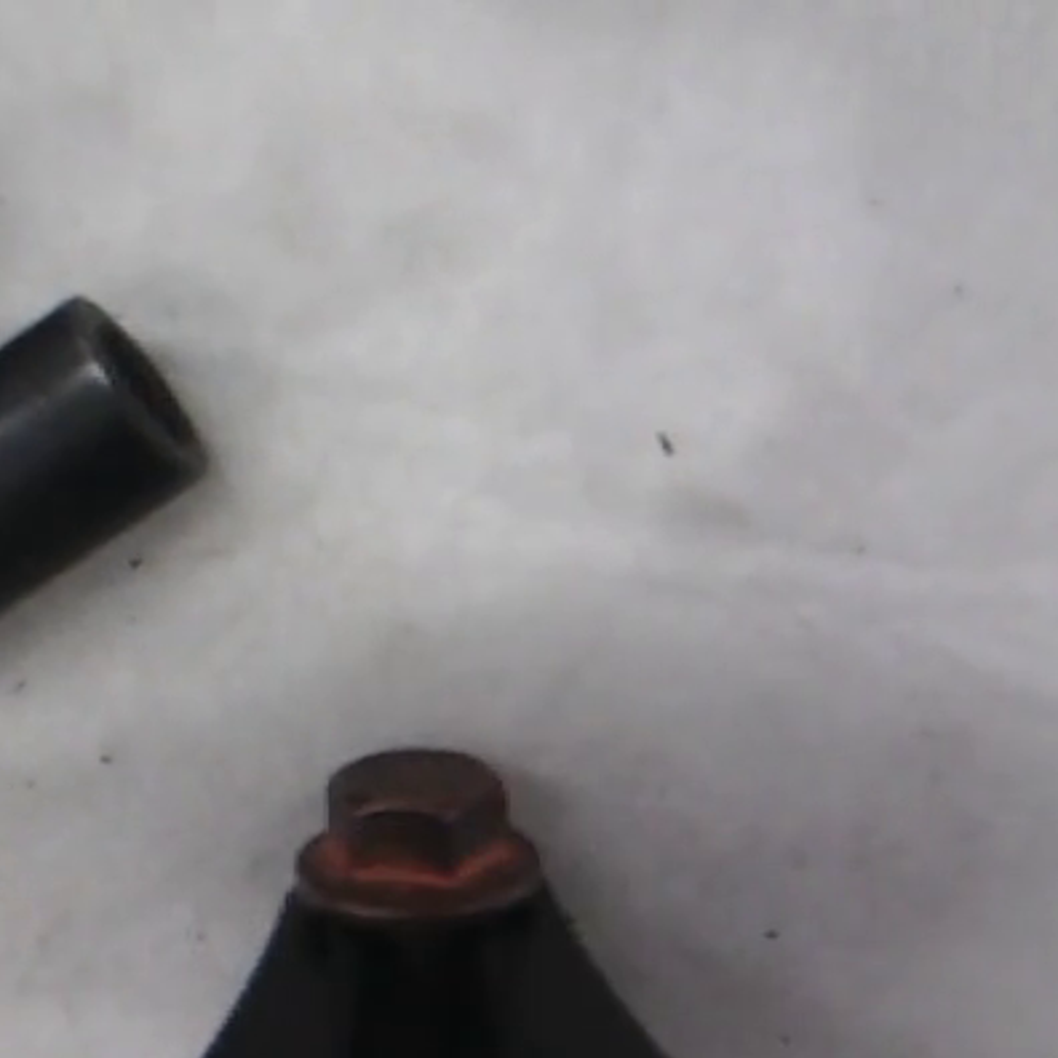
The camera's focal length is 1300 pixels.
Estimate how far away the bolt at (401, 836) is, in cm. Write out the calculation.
Real size ≈ 1.6 cm
Endpoints: (321, 836), (519, 836)
Size in pixels = 519 - 321 = 198 px
Depth = focal length · real size / size in pixels = 1300 · 1.6 / 198 = 10.5 cm
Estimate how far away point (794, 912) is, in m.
0.115
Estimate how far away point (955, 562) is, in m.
0.110
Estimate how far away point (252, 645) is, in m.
0.113
